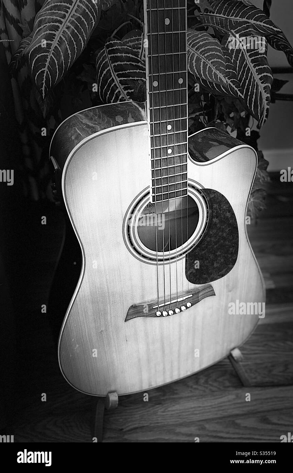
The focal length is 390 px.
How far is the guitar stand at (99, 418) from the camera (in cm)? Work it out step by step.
Edges: (114, 391), (92, 441)
Real size ≈ 12.6 cm
Apparent size = √((114 − 92)² + (441 − 391)²) = 55 px
Distance from the camera = focal length × real size ÷ apparent size = 390 × 12.6 ÷ 55 = 89.3 cm
